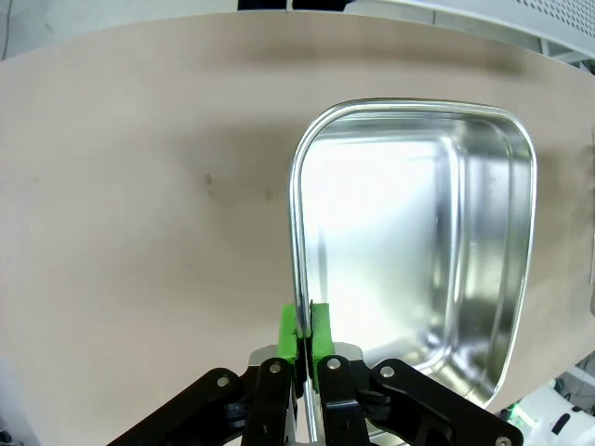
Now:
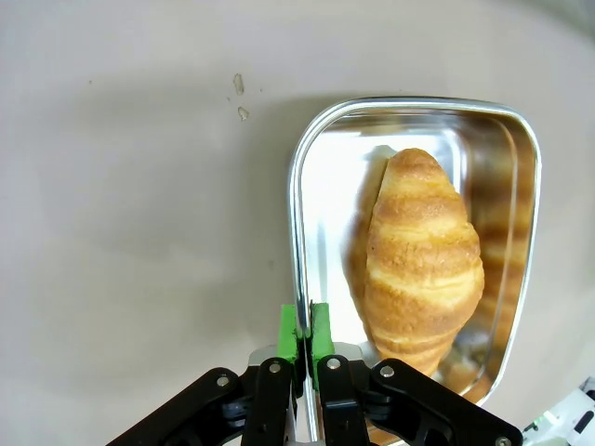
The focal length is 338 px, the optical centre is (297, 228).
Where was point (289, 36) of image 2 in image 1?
[231, 151]
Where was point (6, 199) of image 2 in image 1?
[89, 238]
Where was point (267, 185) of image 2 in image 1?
[225, 229]
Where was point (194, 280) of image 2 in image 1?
[190, 280]
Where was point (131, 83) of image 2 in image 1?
[154, 180]
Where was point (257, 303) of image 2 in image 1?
[224, 293]
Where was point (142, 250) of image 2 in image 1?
[163, 264]
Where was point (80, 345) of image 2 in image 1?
[127, 318]
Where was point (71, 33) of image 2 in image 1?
[120, 153]
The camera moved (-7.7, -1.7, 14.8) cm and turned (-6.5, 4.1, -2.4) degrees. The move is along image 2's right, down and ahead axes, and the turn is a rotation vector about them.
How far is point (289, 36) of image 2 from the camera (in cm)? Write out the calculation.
Match in image 1: (231, 151)
Lens distortion: too large to triangulate
Depth ≈ 14.8 cm
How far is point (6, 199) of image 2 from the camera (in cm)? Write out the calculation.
Match in image 1: (89, 238)
Lens distortion: too large to triangulate
Depth ≈ 12.8 cm
